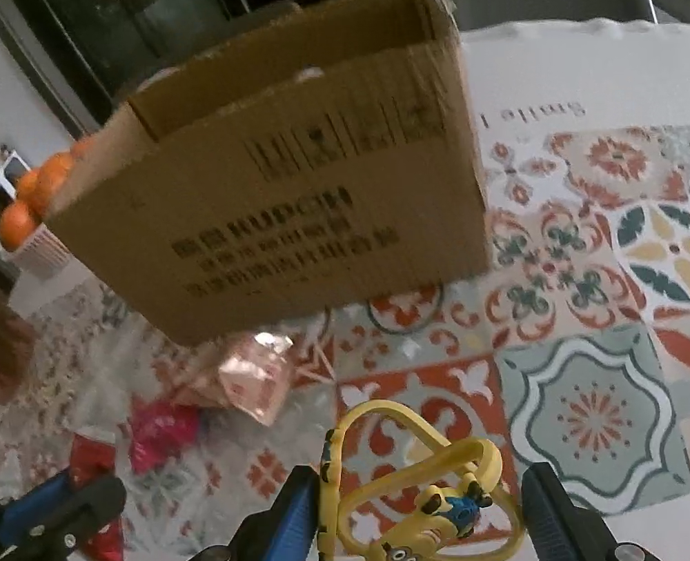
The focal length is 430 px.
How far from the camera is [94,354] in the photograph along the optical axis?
0.364 m

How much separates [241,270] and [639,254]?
242 mm

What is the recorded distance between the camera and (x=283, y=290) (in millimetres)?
257

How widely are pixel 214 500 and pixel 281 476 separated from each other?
5.0 cm

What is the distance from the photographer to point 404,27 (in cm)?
25.5

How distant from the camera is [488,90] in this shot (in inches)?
15.26

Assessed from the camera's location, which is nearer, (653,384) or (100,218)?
(653,384)

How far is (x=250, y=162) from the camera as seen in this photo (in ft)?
0.597

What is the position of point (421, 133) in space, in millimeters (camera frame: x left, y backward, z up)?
(-30, -170, 63)

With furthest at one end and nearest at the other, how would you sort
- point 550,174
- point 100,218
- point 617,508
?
point 550,174 → point 100,218 → point 617,508

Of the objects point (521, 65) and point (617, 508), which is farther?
point (521, 65)

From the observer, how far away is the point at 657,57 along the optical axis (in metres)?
0.361

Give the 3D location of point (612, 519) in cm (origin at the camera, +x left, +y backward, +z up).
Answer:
(-12.2, -14.5, -10.8)

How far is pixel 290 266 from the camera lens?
0.239 metres

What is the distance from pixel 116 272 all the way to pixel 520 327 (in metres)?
0.242

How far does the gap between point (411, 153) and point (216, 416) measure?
201 millimetres

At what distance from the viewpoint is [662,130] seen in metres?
0.283
